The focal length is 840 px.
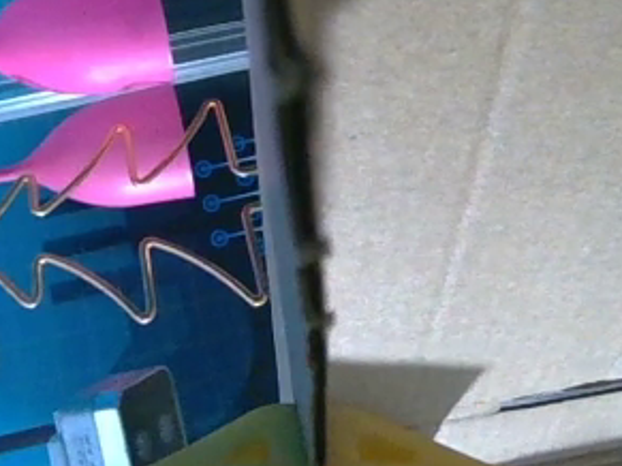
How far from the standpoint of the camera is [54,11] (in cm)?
47.4

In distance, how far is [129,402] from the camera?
28.5 cm

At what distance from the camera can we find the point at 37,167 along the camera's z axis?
22.34 inches

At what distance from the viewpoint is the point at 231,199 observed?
85.6cm

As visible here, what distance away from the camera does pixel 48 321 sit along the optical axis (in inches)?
32.23

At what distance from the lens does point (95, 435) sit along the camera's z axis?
27.9 centimetres

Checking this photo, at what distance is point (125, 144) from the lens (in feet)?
1.773

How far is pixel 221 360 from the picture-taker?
829 millimetres

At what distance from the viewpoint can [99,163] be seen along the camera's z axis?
537mm
